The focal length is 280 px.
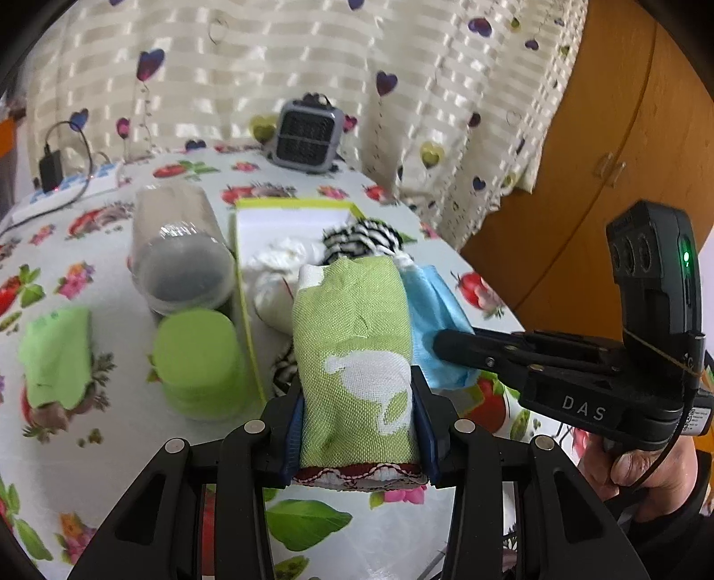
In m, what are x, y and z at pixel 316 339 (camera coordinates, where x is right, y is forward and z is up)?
(-0.015, 0.103, -0.014)

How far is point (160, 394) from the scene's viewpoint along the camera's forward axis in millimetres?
150

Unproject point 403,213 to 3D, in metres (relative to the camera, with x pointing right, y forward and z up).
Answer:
(0.078, 0.431, 0.147)

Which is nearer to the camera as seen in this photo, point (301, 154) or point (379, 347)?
point (379, 347)

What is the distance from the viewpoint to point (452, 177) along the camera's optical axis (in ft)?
2.810

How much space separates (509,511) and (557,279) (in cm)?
88.4

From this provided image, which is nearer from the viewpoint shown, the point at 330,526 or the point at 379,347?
the point at 379,347

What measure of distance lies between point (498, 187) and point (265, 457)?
968 mm

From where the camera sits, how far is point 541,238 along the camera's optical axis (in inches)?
30.92

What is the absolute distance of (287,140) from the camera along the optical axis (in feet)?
1.361

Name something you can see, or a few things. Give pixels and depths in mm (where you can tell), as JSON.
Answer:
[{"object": "clear tipped container", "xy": [183, 259]}, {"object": "yellow-green box", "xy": [290, 208], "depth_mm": 311}, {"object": "green lid", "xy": [197, 353], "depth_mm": 122}, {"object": "grey heater", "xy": [308, 134], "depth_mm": 410}, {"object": "mask", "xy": [435, 321], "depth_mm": 156}, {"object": "folded green cloth", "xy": [353, 339], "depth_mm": 101}]

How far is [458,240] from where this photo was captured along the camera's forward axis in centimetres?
95.9

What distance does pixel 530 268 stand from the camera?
84.2 centimetres

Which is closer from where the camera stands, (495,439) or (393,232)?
(495,439)

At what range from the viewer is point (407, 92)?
459 mm

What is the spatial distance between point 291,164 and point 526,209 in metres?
0.809

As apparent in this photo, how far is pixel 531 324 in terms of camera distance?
88.8 centimetres

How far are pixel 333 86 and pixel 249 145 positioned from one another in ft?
0.754
